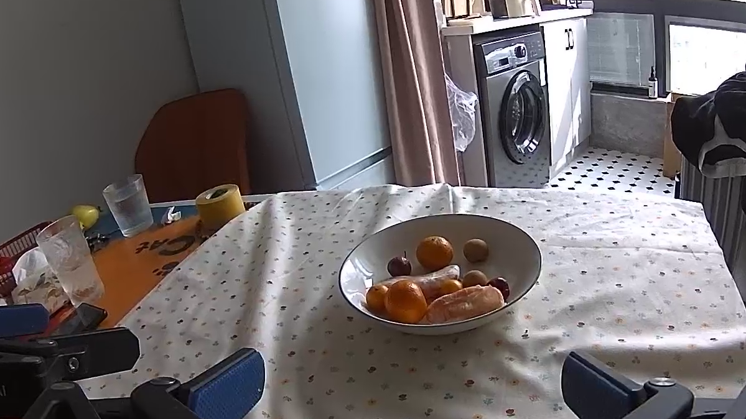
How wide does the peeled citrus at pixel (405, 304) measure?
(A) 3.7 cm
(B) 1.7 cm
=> A
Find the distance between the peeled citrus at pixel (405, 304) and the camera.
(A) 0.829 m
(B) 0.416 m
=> B
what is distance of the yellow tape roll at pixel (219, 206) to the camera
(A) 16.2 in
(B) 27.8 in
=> B
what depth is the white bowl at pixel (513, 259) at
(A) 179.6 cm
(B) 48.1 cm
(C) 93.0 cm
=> B
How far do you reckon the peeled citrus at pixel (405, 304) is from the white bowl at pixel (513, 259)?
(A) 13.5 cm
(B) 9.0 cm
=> A
